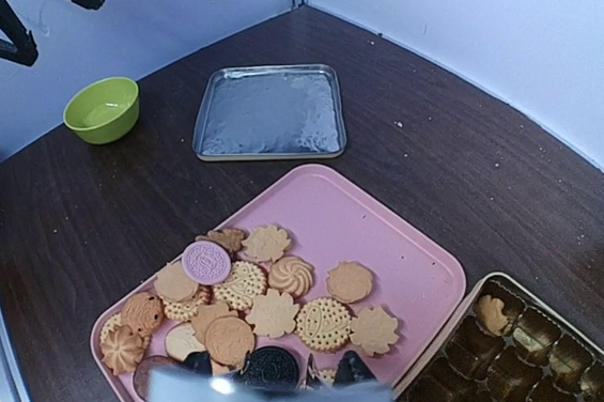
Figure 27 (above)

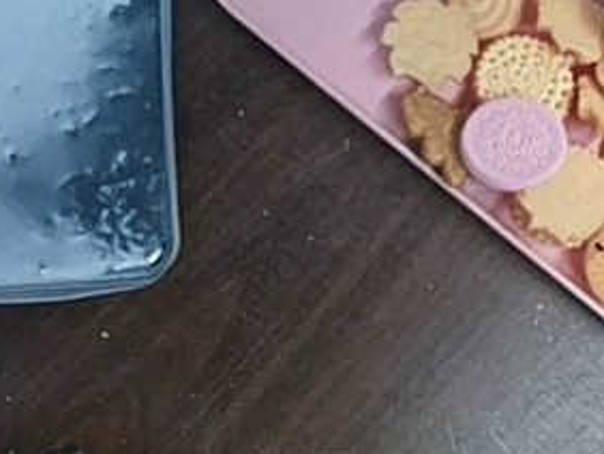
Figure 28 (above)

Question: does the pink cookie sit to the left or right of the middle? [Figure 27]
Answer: Left.

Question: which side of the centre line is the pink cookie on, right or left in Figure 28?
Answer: Right.

